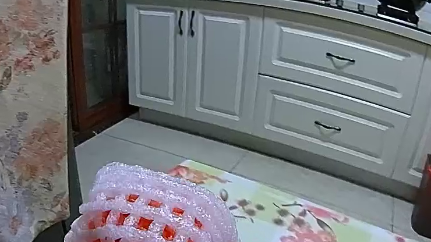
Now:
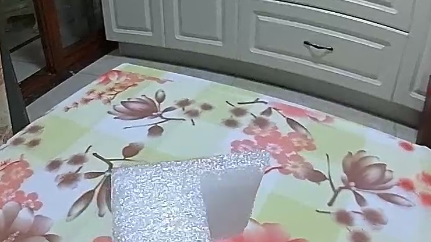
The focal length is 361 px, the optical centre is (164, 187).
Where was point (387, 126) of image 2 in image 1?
[385, 201]
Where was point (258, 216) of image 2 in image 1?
out of view
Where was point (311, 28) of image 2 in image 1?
[322, 109]
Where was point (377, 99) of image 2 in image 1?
[377, 175]
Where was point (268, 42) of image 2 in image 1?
[282, 120]
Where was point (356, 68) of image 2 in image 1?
[360, 148]
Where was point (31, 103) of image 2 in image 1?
hidden
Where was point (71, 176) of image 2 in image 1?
out of view
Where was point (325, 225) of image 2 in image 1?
out of view
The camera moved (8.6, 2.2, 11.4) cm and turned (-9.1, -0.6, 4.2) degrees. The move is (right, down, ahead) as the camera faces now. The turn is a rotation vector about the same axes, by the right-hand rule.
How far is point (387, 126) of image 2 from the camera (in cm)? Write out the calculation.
In image 1: (385, 201)
Lens distortion: too large to triangulate
Estimated depth ≈ 132.4 cm
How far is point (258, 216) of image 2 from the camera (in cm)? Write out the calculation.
In image 1: out of view, so can't triangulate
Estimated depth ≈ 23.4 cm
